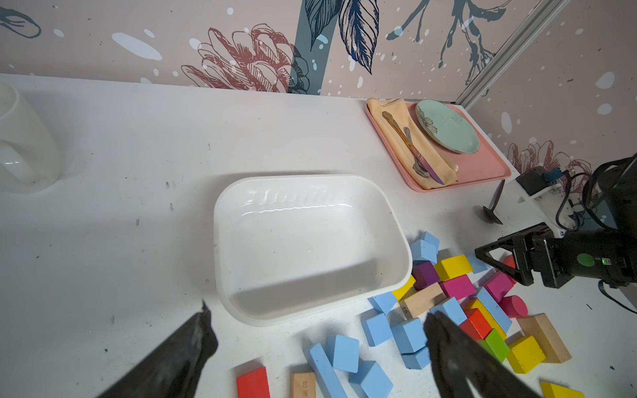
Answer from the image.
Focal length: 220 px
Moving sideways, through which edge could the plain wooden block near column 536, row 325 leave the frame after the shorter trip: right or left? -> right
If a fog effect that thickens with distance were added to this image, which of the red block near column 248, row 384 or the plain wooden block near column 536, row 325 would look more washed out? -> the plain wooden block
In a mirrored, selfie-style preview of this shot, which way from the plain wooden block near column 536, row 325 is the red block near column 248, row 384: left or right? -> right
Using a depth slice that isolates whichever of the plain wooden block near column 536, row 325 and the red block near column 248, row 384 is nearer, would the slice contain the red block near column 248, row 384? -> yes
